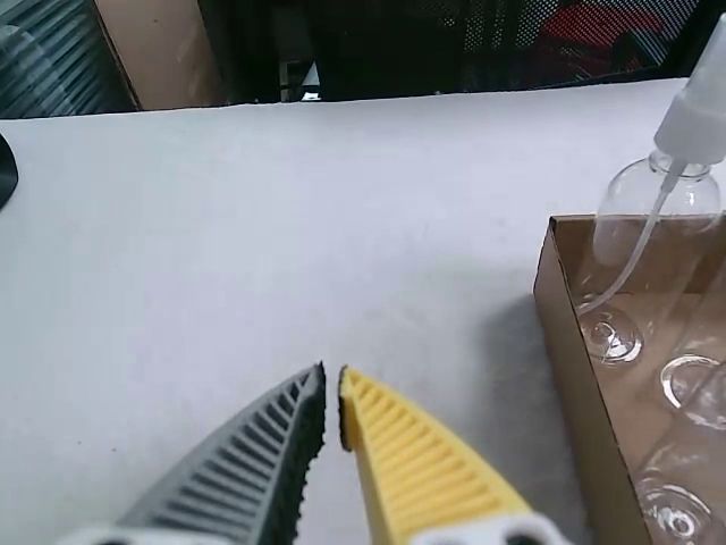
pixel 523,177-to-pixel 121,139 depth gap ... 0.078 m.
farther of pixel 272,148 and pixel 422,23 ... Pixel 422,23.
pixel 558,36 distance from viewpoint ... 0.574 m.
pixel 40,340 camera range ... 0.284 m.
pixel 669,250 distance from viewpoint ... 0.200 m.
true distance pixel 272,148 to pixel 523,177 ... 0.193 m.
